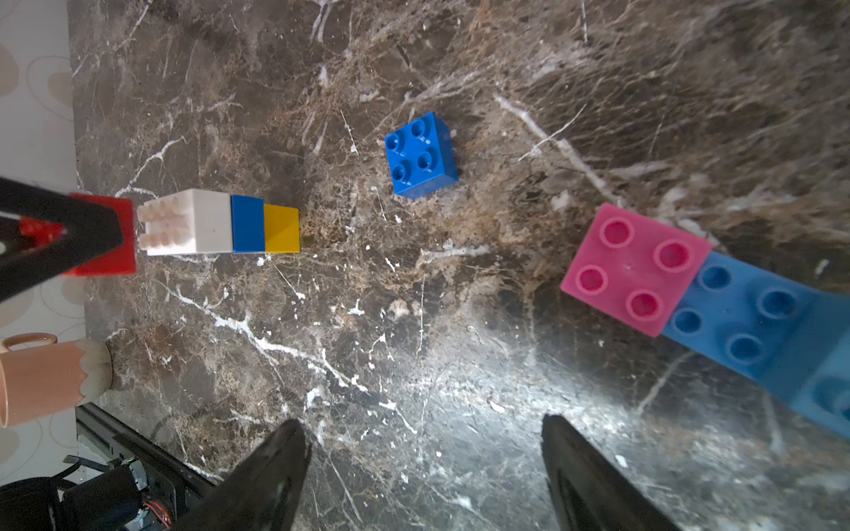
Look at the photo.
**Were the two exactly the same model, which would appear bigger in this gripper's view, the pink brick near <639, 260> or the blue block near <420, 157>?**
The pink brick

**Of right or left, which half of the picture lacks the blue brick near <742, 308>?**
Left

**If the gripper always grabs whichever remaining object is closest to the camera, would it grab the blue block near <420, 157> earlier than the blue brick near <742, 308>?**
No

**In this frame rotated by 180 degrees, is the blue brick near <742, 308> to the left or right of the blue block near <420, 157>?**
Left

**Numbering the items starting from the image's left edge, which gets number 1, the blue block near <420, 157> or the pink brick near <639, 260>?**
The blue block

